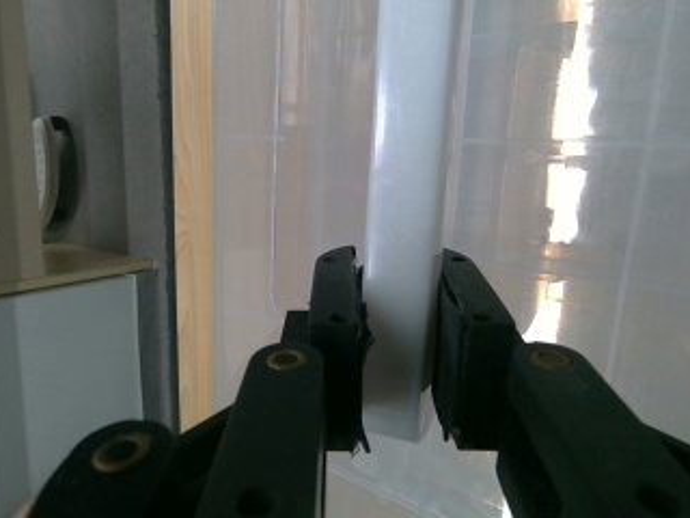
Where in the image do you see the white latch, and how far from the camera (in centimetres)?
(402,314), 9.3 cm

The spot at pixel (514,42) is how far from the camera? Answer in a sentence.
Along the camera's viewing axis, the spot at pixel (514,42) is 27.1 cm out.

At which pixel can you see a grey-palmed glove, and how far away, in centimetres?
I can't answer that: there isn't a grey-palmed glove in the photo.

